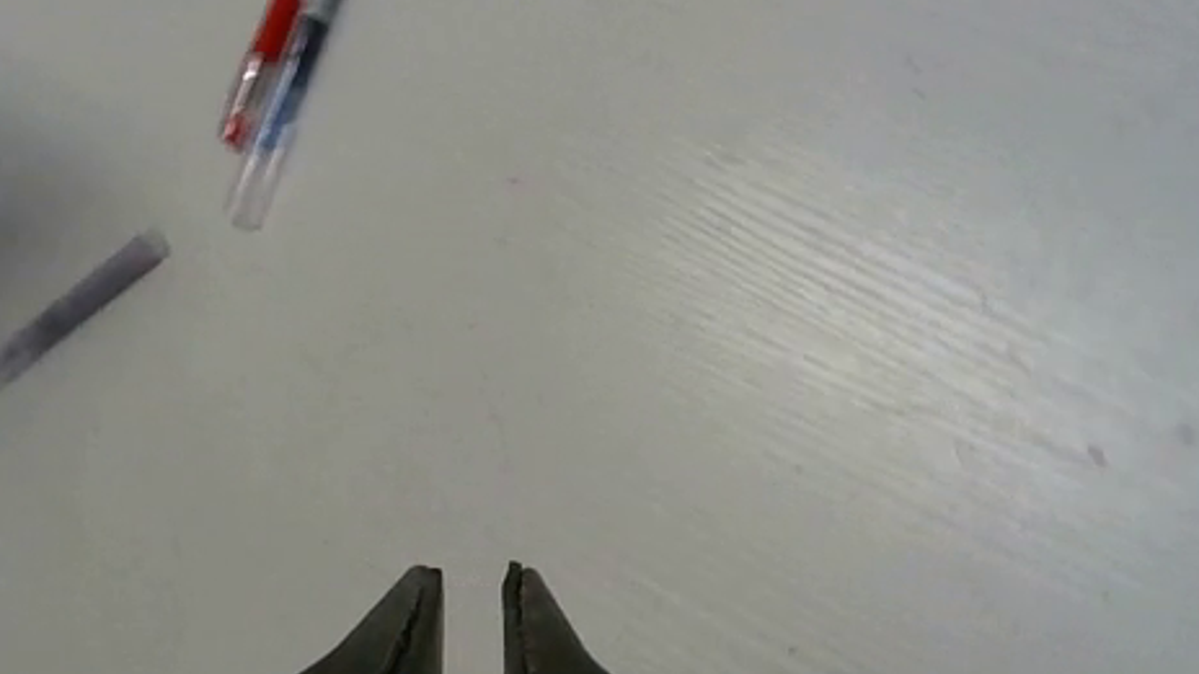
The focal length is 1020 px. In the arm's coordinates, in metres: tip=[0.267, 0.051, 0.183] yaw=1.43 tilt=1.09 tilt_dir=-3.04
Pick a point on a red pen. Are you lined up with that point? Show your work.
Red pen: pixel (246, 96)
Going straight down, the gripper lands at: (740, 611)
Gap right in the image: about -0.190 m
Gap up in the image: about 0.205 m
Image right, in the arm's axes = (cos(yaw), sin(yaw)) = (cos(1.43), sin(1.43)) = (0.140, 0.990)
Image up, in the arm's axes = (-sin(yaw), cos(yaw)) = (-0.990, 0.140)
Move = gap right * image right + gap up * image up = -0.190 * (0.140, 0.990) + 0.205 * (-0.990, 0.140) = (-0.230, -0.159) m
Goal = tip + move = (0.267, 0.051) + (-0.230, -0.159) = (0.037, -0.108) m
Distance to move = sqrt((-0.230)^2 + (-0.159)^2) = 0.280 m
Lined up (within 0.02 m)? 0.280 >= 0.02, so no
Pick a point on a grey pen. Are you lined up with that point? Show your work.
Grey pen: pixel (143, 251)
Going straight down, the gripper lands at: (740, 611)
Gap right in the image: about -0.238 m
Gap up in the image: about 0.147 m
Image right, in the arm's axes = (cos(yaw), sin(yaw)) = (cos(1.43), sin(1.43)) = (0.140, 0.990)
Image up, in the arm's axes = (-sin(yaw), cos(yaw)) = (-0.990, 0.140)
Move = gap right * image right + gap up * image up = -0.238 * (0.140, 0.990) + 0.147 * (-0.990, 0.140) = (-0.179, -0.215) m
Goal = tip + move = (0.267, 0.051) + (-0.179, -0.215) = (0.088, -0.164) m
Distance to move = sqrt((-0.179)^2 + (-0.215)^2) = 0.280 m
Lined up (within 0.02 m)? 0.280 >= 0.02, so no
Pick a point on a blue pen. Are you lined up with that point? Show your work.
Blue pen: pixel (259, 179)
Going straight down, the gripper lands at: (740, 611)
Gap right in the image: about -0.184 m
Gap up in the image: about 0.170 m
Image right, in the arm's axes = (cos(yaw), sin(yaw)) = (cos(1.43), sin(1.43)) = (0.140, 0.990)
Image up, in the arm's axes = (-sin(yaw), cos(yaw)) = (-0.990, 0.140)
Move = gap right * image right + gap up * image up = -0.184 * (0.140, 0.990) + 0.170 * (-0.990, 0.140) = (-0.194, -0.158) m
Goal = tip + move = (0.267, 0.051) + (-0.194, -0.158) = (0.073, -0.107) m
Distance to move = sqrt((-0.194)^2 + (-0.158)^2) = 0.250 m
Lined up (within 0.02 m)? 0.250 >= 0.02, so no
